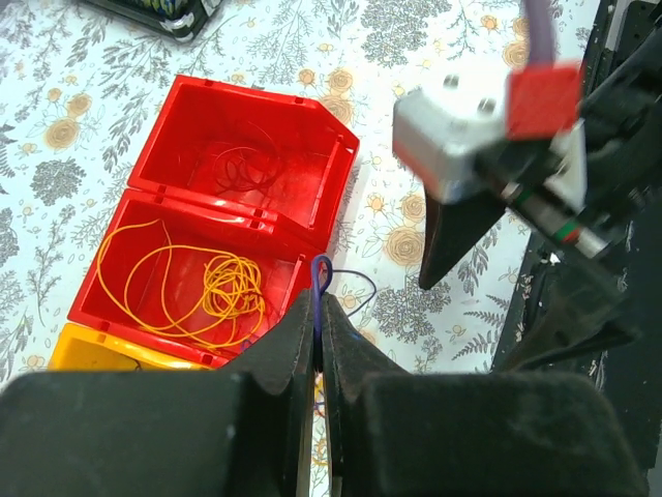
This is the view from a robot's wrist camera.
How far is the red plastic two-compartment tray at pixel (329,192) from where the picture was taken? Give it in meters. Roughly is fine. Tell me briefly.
Looks like 0.38 m.
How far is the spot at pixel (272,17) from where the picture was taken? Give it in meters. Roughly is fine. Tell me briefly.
Looks like 0.49 m.
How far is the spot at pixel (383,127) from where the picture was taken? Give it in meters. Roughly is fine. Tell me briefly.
Looks like 0.44 m.
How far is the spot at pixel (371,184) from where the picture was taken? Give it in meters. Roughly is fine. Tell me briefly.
Looks like 0.42 m.
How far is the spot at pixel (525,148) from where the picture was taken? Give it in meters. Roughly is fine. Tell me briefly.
Looks like 0.14 m.
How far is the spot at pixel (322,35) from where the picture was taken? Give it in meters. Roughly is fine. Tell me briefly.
Looks like 0.48 m.
